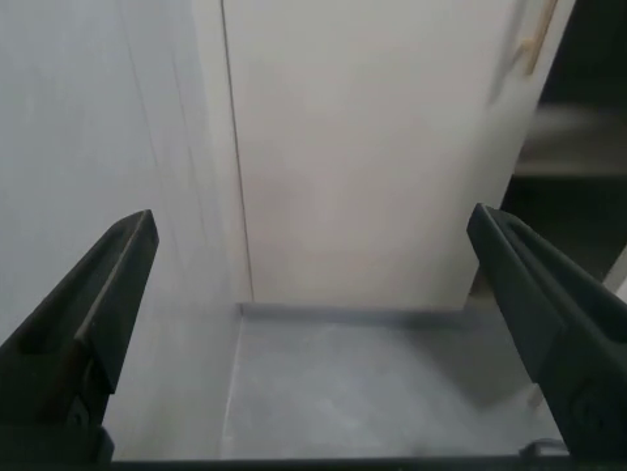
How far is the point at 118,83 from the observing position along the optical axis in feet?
0.918

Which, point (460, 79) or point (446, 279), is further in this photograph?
point (446, 279)

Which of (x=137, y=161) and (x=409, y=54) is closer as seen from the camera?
(x=137, y=161)

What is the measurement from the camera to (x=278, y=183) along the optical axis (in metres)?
0.640

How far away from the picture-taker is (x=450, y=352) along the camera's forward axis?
0.873 metres

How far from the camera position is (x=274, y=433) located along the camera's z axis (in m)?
0.721

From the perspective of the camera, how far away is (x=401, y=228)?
69.5 centimetres

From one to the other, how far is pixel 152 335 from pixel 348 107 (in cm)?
37.3

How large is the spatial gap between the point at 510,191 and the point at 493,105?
0.201 m

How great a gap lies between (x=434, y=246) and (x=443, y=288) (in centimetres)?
10.8

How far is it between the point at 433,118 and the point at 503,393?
54.4 cm

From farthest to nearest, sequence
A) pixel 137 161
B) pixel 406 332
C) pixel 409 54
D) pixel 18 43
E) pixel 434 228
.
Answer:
pixel 406 332, pixel 434 228, pixel 409 54, pixel 137 161, pixel 18 43

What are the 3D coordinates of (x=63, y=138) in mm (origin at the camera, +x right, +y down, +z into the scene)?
(-134, -52, 218)

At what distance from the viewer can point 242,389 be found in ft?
2.551

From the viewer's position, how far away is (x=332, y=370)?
0.824 meters

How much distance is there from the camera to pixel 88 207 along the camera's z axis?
24.7 centimetres

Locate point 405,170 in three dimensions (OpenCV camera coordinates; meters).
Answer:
(0.132, -0.094, 0.626)
